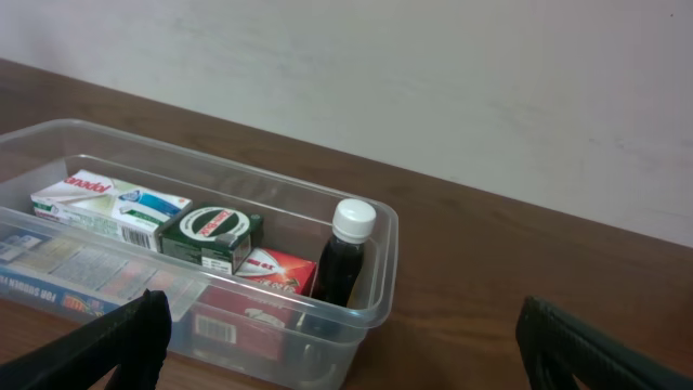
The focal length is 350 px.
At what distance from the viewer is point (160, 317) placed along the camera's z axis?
0.298 feet

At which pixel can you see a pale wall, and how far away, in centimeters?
(433,65), 53.9 centimeters

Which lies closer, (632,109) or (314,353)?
(314,353)

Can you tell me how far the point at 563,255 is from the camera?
48.3 centimetres

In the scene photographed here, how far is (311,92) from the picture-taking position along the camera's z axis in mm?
593

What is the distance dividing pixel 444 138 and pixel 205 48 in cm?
43.2

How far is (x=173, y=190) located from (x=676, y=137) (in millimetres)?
687

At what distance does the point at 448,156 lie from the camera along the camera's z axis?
599mm

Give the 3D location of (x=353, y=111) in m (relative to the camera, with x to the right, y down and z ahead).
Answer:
(0.017, -0.139, 0.594)

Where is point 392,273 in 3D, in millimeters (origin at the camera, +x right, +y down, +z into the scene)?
(32, 53, 231)

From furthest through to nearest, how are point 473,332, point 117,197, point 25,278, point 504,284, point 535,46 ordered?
point 535,46 → point 504,284 → point 473,332 → point 117,197 → point 25,278

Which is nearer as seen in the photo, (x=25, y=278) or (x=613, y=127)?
(x=25, y=278)

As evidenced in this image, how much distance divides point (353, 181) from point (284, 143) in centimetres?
15.2

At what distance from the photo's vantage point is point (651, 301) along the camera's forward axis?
0.430 m

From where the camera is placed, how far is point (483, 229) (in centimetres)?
49.9

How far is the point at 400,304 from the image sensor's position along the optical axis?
1.120ft

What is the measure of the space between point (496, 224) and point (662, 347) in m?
0.219

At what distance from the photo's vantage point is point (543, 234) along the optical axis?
52.3 cm
